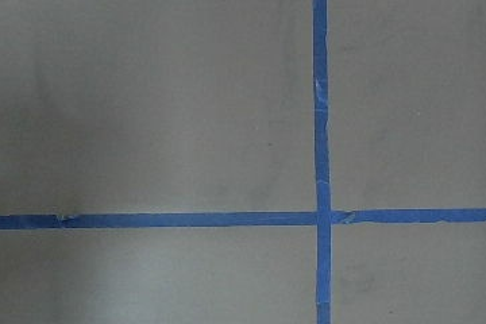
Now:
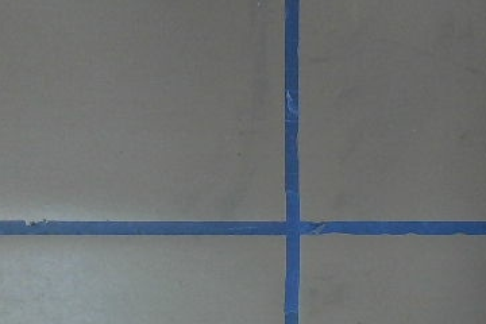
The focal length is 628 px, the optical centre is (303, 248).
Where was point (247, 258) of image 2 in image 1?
[278, 249]
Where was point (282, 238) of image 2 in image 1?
[314, 228]
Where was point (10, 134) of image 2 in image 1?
[40, 128]
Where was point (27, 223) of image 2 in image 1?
[58, 217]
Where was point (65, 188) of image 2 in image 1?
[96, 181]
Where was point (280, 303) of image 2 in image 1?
[311, 293]
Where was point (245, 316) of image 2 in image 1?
[276, 307]
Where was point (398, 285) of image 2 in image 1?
[430, 273]
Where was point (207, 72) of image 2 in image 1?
[236, 62]
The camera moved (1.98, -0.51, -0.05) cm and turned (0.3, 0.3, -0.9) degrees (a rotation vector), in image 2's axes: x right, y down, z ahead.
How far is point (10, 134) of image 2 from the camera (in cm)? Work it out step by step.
Same point in image 1: (40, 128)
Lens distortion: small
Corrected for the turn = (40, 128) rotated by (-0.3, -0.3, 0.9) degrees = (38, 127)
Parallax in x = 38 - 10 = 28 px
Pixels from centre = 38 - 303 = -265 px
Depth = (focal length * move right - pixels from centre * move ahead) / parallax = (628 * 1.98 - (-265) * (-0.05)) / 28 = (1243.44 - 13.25) / 28 = 1230.19 / 28 = 43.9 cm
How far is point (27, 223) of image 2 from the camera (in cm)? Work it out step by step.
Same point in image 1: (58, 217)
Lens distortion: small
Corrected for the turn = (58, 217) rotated by (-0.3, -0.3, 0.9) degrees = (55, 216)
Parallax in x = 55 - 27 = 28 px
Pixels from centre = 55 - 303 = -248 px
Depth = (focal length * move right - pixels from centre * move ahead) / parallax = (628 * 1.98 - (-248) * (-0.05)) / 28 = (1243.44 - 12.4) / 28 = 1231.04 / 28 = 44.0 cm
